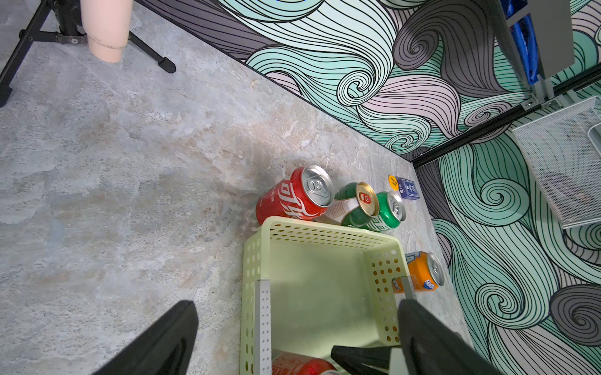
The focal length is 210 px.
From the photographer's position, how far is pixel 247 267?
26.7 centimetres

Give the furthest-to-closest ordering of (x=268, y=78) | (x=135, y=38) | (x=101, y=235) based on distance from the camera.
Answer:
(x=268, y=78) > (x=135, y=38) > (x=101, y=235)

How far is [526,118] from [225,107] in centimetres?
87.4

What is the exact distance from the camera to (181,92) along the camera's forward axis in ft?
1.070

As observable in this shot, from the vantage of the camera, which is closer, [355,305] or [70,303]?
[70,303]

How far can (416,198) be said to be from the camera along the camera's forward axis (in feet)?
2.341

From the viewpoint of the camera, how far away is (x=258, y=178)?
1.162 ft

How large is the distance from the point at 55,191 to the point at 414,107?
0.776 meters

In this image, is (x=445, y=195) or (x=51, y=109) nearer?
(x=51, y=109)

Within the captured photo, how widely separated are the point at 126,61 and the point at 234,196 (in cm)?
22.8

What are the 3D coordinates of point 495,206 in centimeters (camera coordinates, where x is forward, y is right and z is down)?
(67.6, 64.1, 4.4)

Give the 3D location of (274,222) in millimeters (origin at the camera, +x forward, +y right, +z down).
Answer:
(249, -26, 34)

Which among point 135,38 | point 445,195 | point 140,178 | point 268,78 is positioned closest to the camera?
point 140,178

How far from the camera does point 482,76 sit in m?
0.562

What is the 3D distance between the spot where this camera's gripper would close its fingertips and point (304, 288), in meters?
0.248

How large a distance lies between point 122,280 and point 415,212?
2.464ft

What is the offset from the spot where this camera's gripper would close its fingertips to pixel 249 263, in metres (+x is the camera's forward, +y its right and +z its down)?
(0.171, -0.060, 0.035)

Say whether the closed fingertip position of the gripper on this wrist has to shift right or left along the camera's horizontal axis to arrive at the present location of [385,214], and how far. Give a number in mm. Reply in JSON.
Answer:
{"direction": "right", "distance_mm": 151}

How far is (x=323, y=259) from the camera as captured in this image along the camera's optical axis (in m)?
0.371

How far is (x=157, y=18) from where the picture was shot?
0.348 meters

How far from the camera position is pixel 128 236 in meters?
0.224

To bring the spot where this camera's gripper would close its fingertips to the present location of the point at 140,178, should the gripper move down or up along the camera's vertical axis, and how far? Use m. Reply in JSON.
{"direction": "up", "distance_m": 0.065}

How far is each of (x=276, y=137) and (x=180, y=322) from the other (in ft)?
1.204

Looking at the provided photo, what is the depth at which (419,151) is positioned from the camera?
2.733 feet

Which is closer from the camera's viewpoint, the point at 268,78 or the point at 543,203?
the point at 268,78

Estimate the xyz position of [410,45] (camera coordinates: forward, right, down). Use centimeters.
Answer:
(47.8, 26.0, -31.3)

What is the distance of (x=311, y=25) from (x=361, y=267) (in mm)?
470
